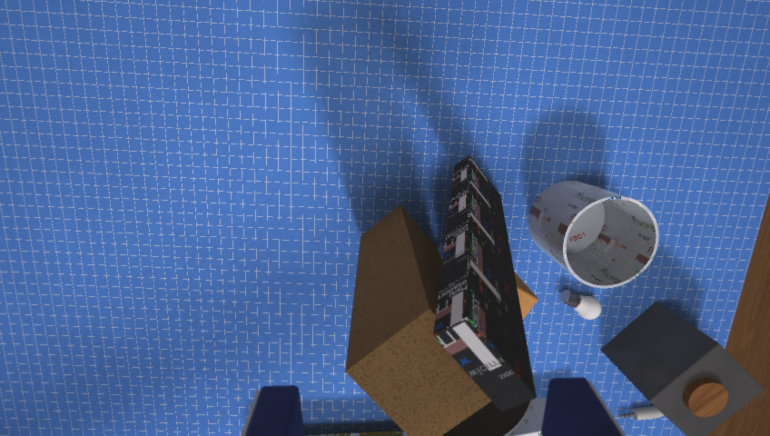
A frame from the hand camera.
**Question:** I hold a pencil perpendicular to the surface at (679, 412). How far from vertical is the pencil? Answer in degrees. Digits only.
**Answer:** 0

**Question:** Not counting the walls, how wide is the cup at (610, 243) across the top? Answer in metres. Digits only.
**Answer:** 0.061

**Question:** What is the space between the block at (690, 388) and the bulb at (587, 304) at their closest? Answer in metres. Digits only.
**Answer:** 0.037

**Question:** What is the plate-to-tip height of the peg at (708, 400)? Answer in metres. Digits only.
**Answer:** 0.006

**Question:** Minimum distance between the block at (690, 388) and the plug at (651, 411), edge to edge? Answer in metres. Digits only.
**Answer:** 0.020

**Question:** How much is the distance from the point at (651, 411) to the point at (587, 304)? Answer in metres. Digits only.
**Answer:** 0.136

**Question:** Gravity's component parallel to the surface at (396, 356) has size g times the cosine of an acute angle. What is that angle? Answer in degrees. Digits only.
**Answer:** 90

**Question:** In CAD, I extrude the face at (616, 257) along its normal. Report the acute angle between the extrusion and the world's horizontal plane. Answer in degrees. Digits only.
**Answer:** 0

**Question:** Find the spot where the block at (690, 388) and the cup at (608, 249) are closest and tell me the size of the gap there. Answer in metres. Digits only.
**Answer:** 0.082

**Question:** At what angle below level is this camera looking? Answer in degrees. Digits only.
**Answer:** 76

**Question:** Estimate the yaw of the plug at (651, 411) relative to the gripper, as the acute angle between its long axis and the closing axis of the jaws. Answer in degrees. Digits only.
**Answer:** 5

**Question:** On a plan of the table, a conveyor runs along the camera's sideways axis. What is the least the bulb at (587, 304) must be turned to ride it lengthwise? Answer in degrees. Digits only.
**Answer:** 28

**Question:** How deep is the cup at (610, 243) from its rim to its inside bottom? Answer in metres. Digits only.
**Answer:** 0.064

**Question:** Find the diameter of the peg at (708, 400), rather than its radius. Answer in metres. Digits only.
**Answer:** 0.029

